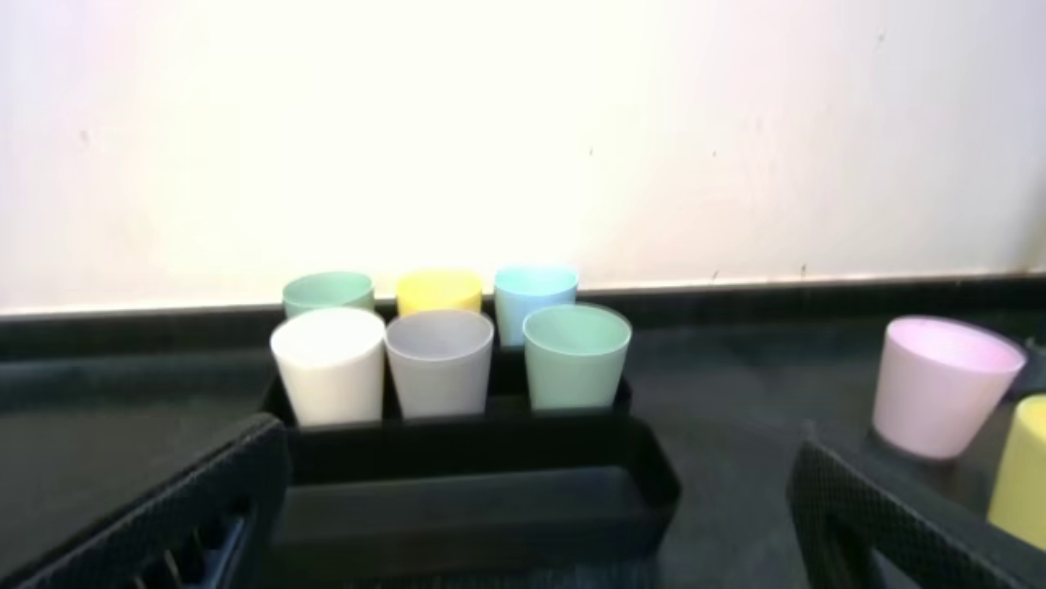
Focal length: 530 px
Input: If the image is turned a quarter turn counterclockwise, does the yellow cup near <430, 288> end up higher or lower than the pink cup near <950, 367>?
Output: lower
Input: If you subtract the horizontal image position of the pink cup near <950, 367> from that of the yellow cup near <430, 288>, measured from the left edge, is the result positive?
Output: no
